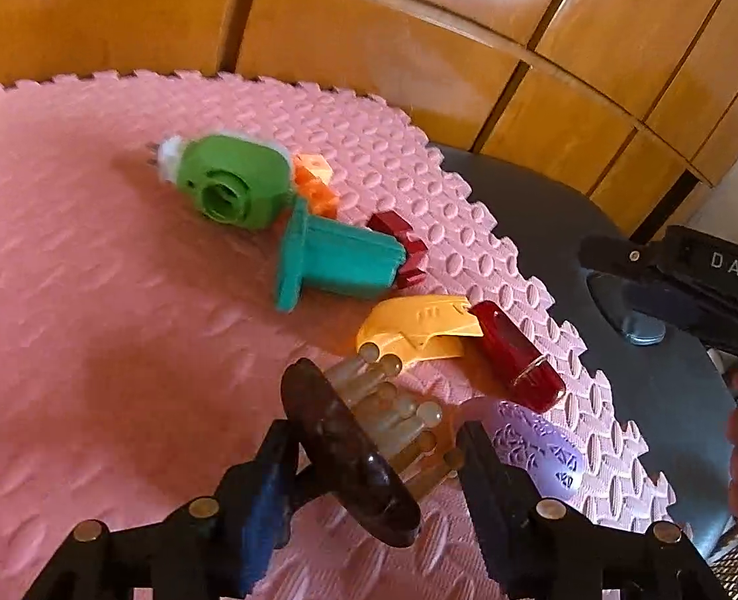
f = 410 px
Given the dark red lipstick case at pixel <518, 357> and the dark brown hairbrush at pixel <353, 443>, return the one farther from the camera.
I think the dark red lipstick case.
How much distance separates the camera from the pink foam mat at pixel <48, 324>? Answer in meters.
Roughly 0.142 m.
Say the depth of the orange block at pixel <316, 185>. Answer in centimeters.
23.9 cm from the camera.
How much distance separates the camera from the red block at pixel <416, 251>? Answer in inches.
Roughly 8.6 in.
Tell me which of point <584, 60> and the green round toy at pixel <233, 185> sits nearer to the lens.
The green round toy at pixel <233, 185>, I think.
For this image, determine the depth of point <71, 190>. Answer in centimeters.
19.6 cm or so.
